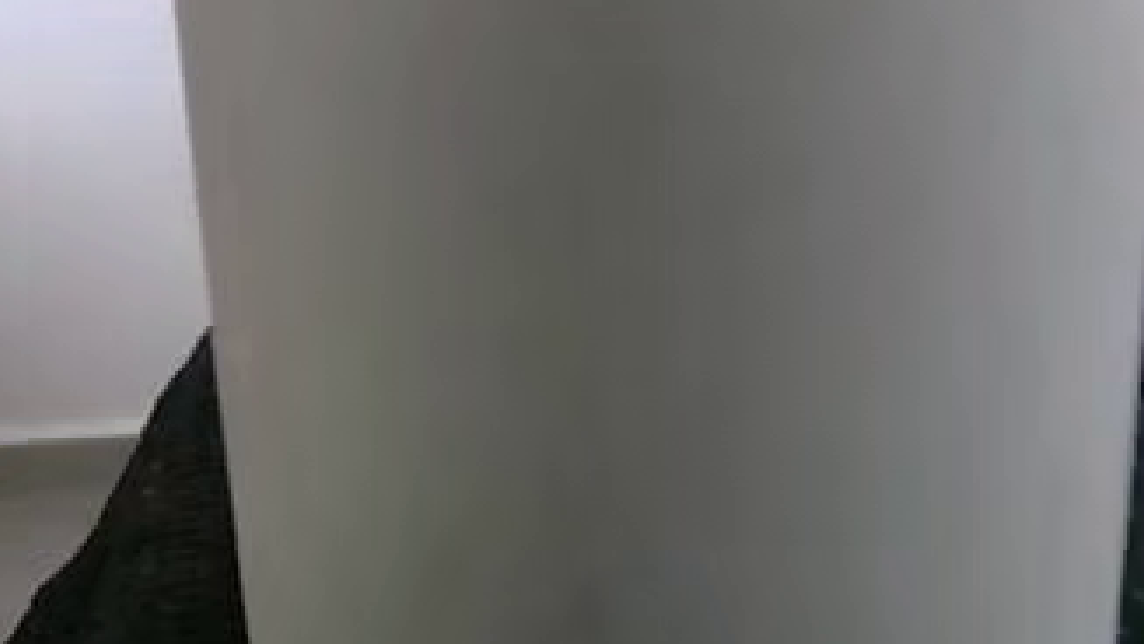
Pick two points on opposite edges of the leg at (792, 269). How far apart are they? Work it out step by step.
Actual size: about 4.1 cm
Edge pixels: (208, 269), (1142, 269)
Apparent size = 1142 - 208 = 934 px
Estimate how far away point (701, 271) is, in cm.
5.6
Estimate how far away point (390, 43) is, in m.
0.06
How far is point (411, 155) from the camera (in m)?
0.06
